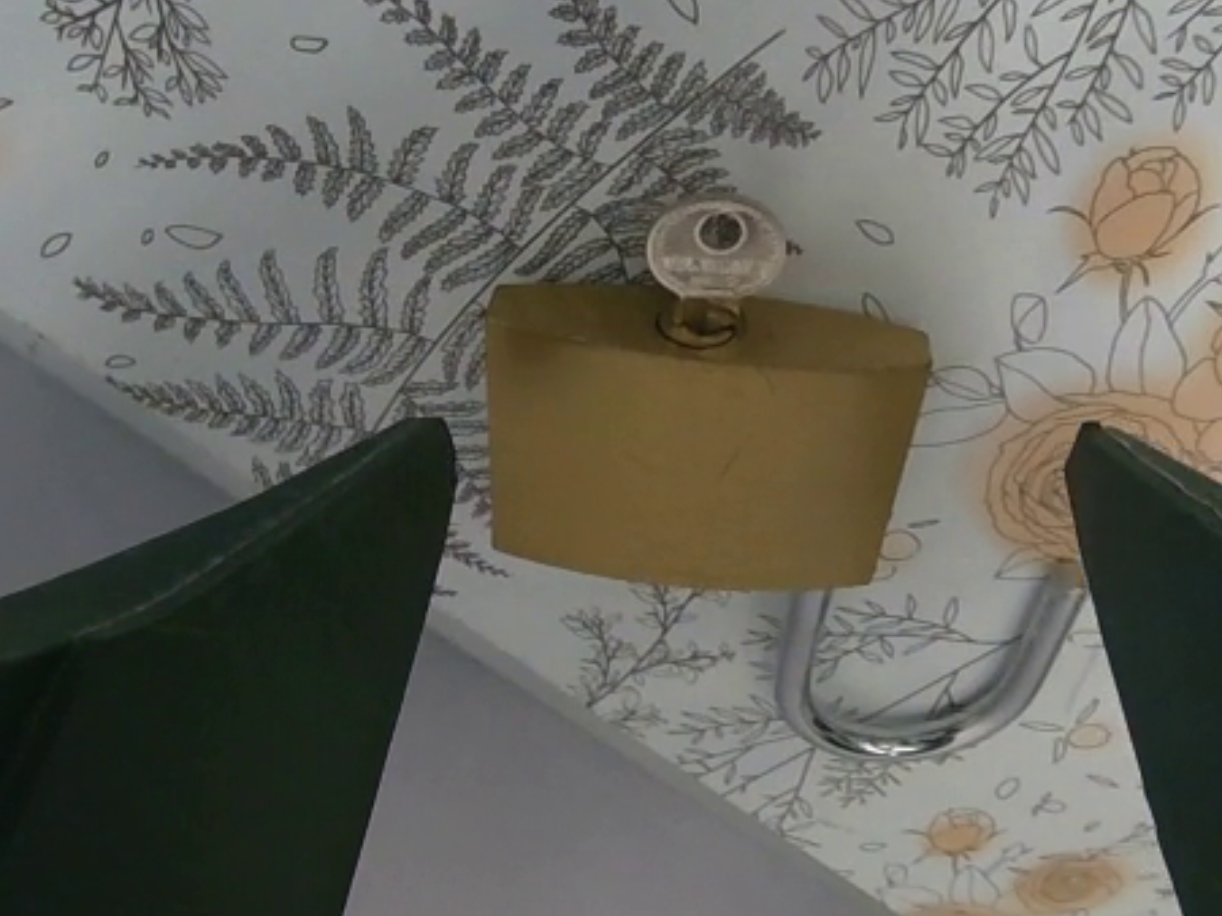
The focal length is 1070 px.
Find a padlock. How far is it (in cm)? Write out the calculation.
Pixel: (700, 432)
Opposite edges: (489, 392), (922, 392)
Size in pixels = 922 − 489 = 433 px
True size ≈ 6.6 cm
Distance from the camera = focal length × true size ÷ size in pixels = 1070 × 6.6 ÷ 433 = 16.3 cm
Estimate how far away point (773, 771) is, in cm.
24.3
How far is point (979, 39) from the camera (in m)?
0.14
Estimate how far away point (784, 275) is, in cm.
16.6
